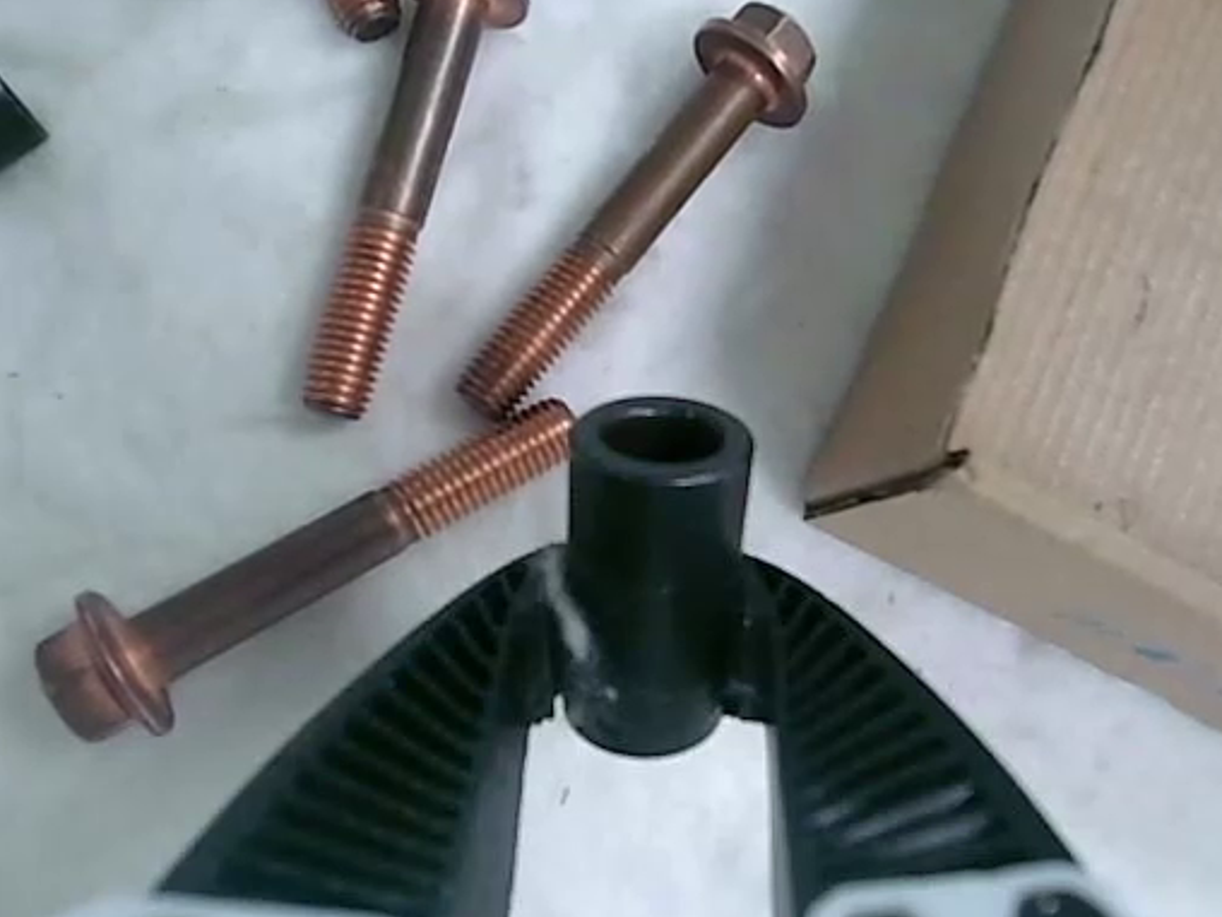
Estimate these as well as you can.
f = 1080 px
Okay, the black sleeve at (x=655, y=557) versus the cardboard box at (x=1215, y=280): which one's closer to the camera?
The black sleeve
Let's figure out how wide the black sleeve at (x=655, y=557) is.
2.1 centimetres
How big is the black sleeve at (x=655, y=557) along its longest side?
4.3 centimetres
